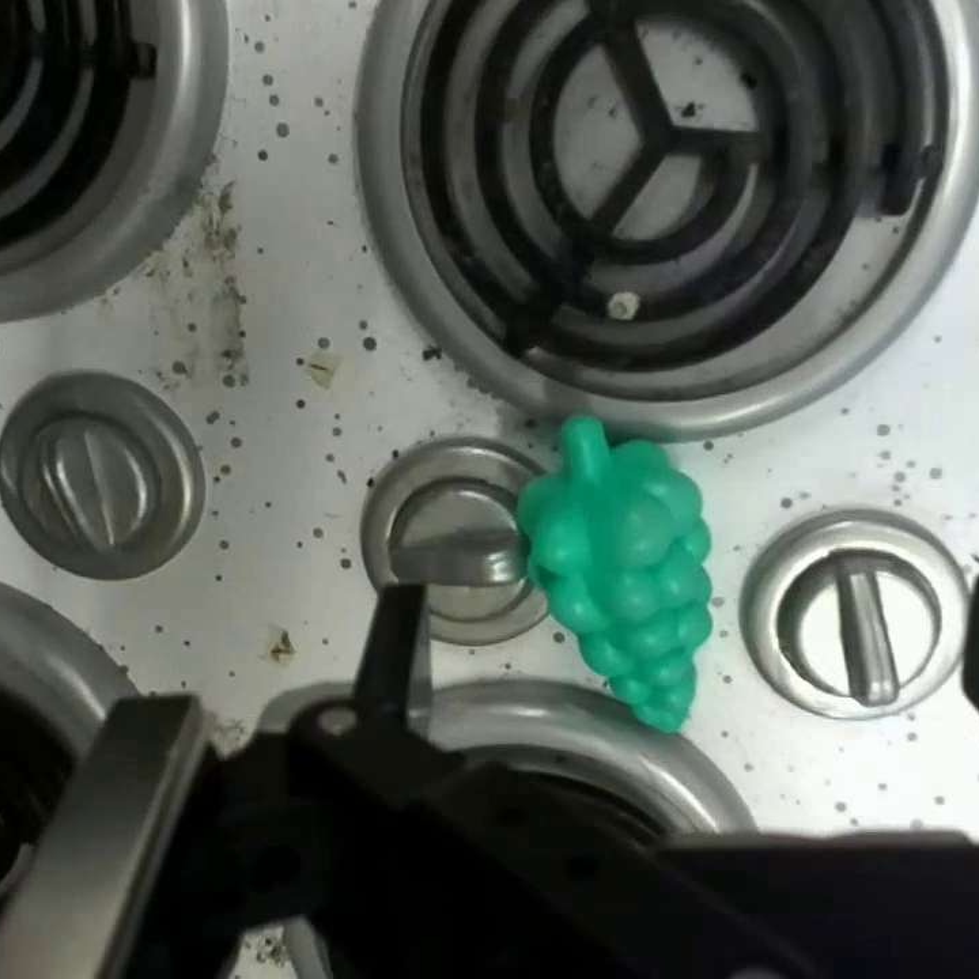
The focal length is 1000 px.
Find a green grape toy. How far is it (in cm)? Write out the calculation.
Position in the image: (611, 514)
Endpoints: (566, 626), (701, 503)
Size in the image = √((701 - 566)² + (626 - 503)²) = 183 px
Physical size ≈ 4.0 cm
Distance from the camera = focal length · physical size / size in the image = 1000 · 4.0 / 183 = 21.9 cm
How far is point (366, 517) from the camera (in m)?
0.251
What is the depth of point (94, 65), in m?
0.219
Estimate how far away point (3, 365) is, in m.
0.252
